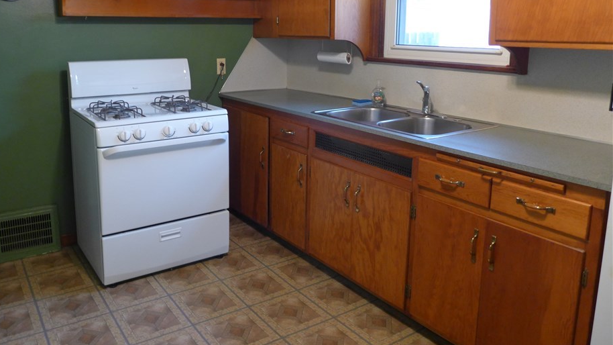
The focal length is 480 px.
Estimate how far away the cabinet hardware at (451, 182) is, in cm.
189.8
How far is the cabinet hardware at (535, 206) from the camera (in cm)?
163.3
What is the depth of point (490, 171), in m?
1.752
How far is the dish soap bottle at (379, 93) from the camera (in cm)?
300.1
